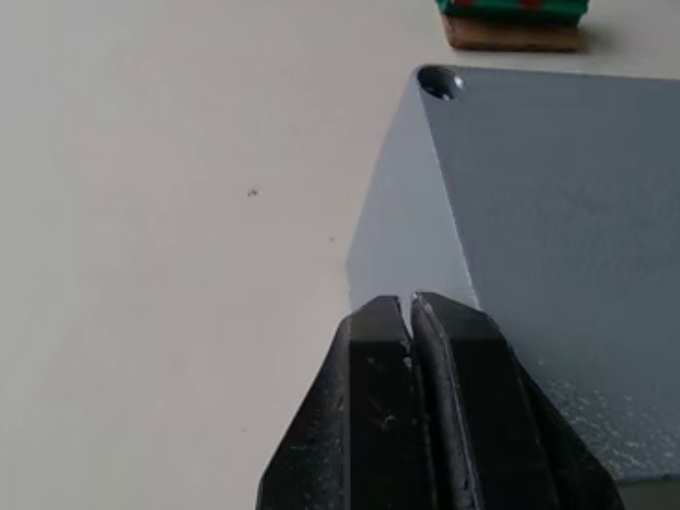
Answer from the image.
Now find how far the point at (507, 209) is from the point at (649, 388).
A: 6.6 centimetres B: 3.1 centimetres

B

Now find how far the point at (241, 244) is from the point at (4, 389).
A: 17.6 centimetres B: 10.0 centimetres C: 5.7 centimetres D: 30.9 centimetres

C

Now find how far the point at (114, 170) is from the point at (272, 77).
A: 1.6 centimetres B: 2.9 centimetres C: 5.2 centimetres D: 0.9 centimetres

C

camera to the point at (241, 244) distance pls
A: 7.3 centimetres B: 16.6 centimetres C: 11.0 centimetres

B

